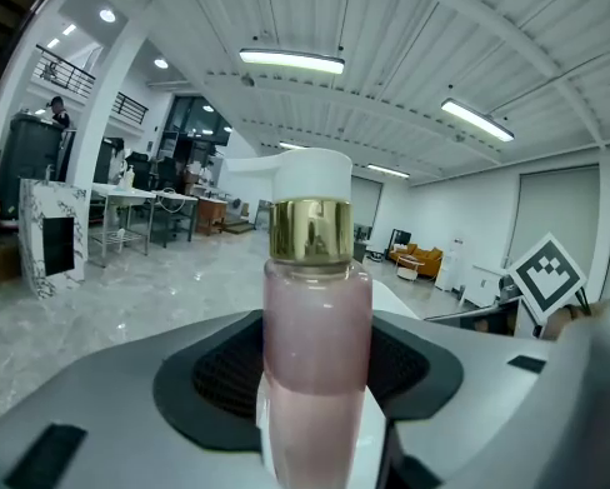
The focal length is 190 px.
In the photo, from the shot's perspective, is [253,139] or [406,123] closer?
[406,123]

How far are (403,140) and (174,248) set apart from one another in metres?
4.699

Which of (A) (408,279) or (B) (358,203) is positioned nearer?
(A) (408,279)

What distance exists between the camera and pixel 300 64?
1490 mm

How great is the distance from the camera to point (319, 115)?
3.214 meters

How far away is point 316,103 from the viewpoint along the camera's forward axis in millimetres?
2788

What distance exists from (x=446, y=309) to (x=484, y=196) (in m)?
2.447

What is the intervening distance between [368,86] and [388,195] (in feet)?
11.282

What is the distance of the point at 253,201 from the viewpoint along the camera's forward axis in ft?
17.148

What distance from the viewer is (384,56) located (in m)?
1.394

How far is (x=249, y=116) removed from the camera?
12.497 feet

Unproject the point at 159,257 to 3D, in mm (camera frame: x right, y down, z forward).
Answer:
(-1877, 204, 2120)

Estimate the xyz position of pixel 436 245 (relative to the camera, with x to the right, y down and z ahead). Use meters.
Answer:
(3.400, 0.104, 4.294)

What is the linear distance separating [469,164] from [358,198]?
2.910m

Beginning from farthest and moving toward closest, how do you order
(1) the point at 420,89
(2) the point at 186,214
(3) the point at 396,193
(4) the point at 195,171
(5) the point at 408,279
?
(3) the point at 396,193
(4) the point at 195,171
(5) the point at 408,279
(2) the point at 186,214
(1) the point at 420,89

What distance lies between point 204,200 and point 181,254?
1.663 m

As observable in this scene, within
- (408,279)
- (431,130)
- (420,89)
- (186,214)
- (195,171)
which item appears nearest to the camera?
(420,89)

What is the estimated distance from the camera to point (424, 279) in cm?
422.2

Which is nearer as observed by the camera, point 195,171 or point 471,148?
point 471,148

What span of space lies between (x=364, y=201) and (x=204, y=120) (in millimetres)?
5187

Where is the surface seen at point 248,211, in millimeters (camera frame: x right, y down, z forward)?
(-1650, -921, 5275)

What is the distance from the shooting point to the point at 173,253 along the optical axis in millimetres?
2373

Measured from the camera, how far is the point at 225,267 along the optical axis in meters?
2.512
